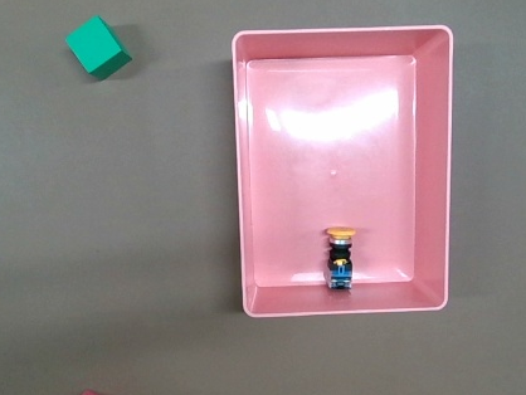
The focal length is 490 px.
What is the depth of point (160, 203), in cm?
64.8
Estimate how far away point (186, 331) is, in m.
0.678
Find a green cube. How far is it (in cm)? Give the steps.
Location: (96, 44)
Endpoints: (81, 61), (116, 35)
Apparent size = √((116 - 81)² + (61 - 35)²) = 44 px
Real size ≈ 5.2 cm
Distance from the camera = focal length × real size / apparent size = 490 × 5.2 / 44 = 57.9 cm
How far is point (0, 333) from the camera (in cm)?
67.6
